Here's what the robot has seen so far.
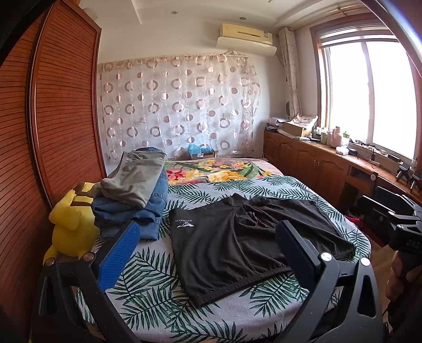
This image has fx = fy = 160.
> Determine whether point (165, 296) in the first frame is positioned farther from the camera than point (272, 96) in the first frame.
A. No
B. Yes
A. No
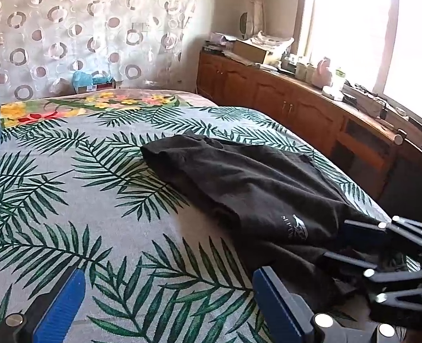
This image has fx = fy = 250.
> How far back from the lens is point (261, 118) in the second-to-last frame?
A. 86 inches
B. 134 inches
A. 86 inches
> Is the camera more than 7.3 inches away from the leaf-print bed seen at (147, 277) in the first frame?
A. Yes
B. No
A. Yes
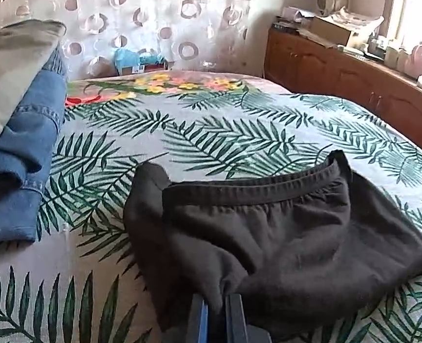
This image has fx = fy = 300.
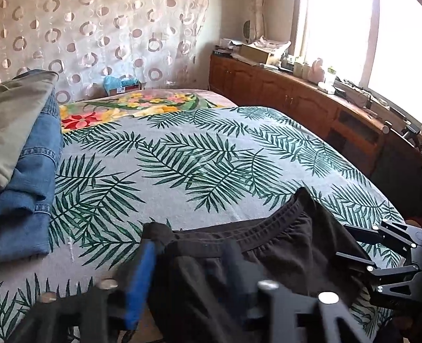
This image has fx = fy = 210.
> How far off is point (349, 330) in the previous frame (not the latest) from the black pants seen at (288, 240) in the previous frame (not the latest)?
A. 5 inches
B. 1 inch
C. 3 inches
C. 3 inches
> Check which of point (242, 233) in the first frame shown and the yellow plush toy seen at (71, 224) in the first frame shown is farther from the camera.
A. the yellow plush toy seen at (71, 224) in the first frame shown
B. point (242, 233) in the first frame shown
A. the yellow plush toy seen at (71, 224) in the first frame shown
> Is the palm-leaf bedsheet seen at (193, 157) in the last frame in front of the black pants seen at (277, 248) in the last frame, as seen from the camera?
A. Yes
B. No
B. No
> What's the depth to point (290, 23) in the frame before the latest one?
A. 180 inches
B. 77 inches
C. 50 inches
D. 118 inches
B. 77 inches
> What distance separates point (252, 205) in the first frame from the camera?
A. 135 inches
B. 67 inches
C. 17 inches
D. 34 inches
C. 17 inches
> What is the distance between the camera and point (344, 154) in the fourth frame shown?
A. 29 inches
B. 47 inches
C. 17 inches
B. 47 inches
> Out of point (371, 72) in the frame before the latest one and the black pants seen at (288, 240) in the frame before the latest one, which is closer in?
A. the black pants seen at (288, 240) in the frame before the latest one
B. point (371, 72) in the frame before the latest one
A. the black pants seen at (288, 240) in the frame before the latest one
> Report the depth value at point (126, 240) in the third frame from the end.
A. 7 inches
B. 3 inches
A. 7 inches
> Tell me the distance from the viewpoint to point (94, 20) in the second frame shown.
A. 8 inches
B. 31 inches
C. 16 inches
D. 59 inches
D. 59 inches
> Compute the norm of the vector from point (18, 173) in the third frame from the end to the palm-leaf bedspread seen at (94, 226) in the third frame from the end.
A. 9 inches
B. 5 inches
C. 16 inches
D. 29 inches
B. 5 inches
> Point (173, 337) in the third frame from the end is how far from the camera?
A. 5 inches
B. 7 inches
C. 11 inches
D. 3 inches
A. 5 inches
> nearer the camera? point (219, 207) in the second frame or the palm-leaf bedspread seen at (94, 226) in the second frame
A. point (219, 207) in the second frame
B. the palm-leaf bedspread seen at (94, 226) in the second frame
B. the palm-leaf bedspread seen at (94, 226) in the second frame
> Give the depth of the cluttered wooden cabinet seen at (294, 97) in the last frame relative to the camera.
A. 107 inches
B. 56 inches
B. 56 inches
